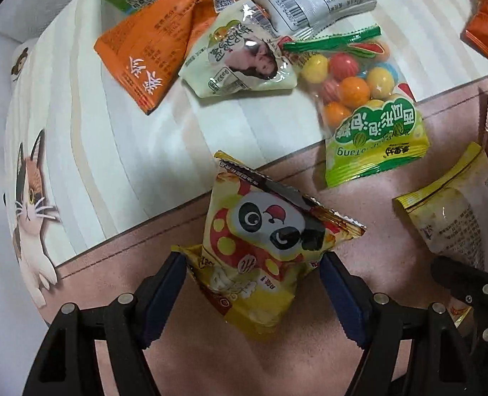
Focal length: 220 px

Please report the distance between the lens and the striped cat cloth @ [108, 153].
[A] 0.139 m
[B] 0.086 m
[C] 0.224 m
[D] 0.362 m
[C] 0.224 m
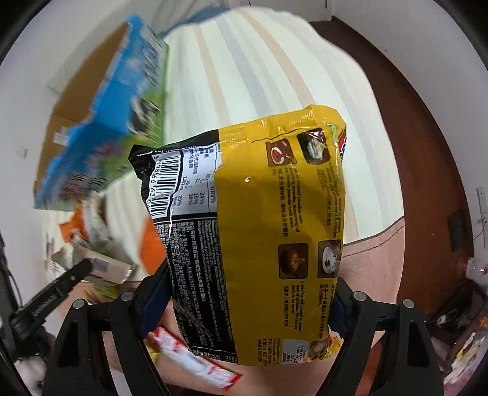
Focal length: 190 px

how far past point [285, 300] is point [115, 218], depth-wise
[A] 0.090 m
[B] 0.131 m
[B] 0.131 m
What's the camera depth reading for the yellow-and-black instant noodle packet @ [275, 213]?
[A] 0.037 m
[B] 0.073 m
[B] 0.073 m
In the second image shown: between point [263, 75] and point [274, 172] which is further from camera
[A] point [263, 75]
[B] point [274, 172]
[A] point [263, 75]
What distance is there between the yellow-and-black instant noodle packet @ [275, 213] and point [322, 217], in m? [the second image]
0.020 m
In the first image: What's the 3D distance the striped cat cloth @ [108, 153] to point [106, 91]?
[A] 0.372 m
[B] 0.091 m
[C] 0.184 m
[B] 0.091 m
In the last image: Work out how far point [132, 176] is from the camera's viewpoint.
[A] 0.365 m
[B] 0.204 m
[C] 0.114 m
[B] 0.204 m
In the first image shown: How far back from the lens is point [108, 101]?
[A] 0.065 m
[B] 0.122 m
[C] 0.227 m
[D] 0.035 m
[C] 0.227 m
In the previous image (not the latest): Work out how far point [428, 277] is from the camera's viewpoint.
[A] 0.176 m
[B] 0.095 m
[A] 0.176 m
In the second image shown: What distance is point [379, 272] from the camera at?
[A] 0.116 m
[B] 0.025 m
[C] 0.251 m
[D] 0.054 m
[A] 0.116 m
